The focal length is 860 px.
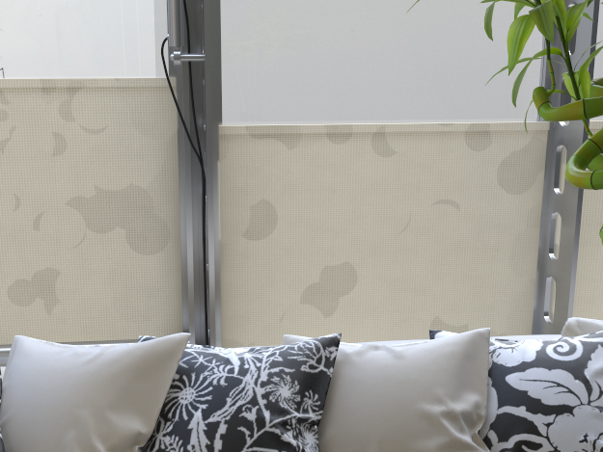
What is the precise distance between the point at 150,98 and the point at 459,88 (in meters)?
1.33

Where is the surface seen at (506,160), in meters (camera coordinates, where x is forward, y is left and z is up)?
(3.76, -0.89, 0.29)

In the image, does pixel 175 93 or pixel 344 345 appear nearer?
pixel 344 345

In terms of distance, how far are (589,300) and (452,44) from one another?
4.40ft

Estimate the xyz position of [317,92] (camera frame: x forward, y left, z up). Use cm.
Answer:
(365, -7, 57)

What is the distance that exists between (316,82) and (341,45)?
182 millimetres

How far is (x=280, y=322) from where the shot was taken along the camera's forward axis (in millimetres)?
3784

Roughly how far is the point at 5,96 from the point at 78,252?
697mm

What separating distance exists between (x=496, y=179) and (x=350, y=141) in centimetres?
68

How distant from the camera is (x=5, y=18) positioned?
11.2 feet

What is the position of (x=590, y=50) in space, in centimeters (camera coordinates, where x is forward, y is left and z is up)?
(346, -115, 70)

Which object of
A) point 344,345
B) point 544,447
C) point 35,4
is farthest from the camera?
point 35,4

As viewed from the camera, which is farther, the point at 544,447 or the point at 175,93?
the point at 175,93

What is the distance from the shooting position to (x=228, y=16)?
3525mm

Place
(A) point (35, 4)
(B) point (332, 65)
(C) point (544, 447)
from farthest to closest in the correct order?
1. (B) point (332, 65)
2. (A) point (35, 4)
3. (C) point (544, 447)

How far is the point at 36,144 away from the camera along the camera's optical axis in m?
3.46

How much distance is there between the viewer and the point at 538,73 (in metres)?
3.77

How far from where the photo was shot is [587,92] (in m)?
1.01

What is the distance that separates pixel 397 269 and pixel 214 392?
179 centimetres

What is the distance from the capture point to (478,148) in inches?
147

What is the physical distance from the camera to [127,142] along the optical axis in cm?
351

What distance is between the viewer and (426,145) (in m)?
3.70

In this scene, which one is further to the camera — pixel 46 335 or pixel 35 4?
pixel 46 335
